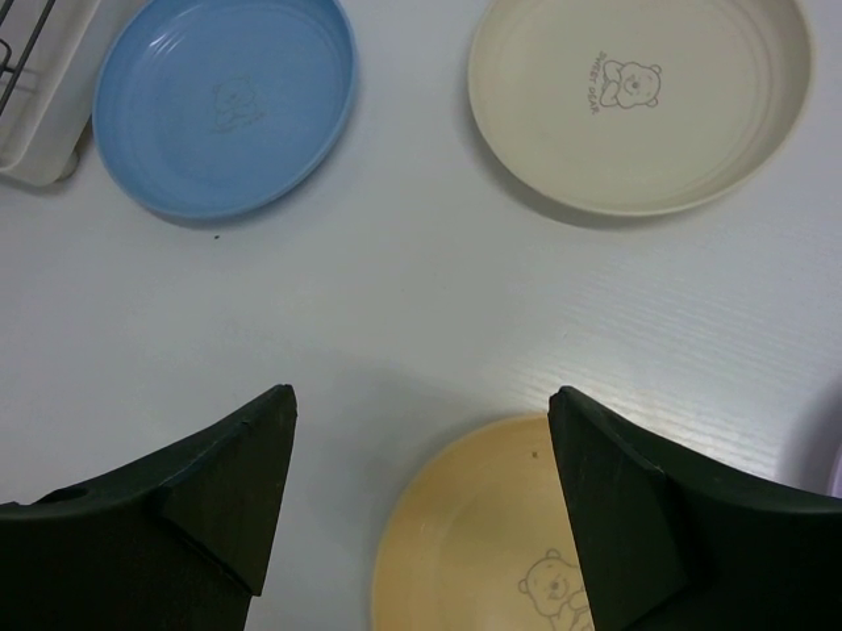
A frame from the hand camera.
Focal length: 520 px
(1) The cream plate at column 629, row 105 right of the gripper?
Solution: yes
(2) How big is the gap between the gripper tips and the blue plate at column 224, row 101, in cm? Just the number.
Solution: 33.1
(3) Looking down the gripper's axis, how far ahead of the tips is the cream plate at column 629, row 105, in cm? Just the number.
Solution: 23.5
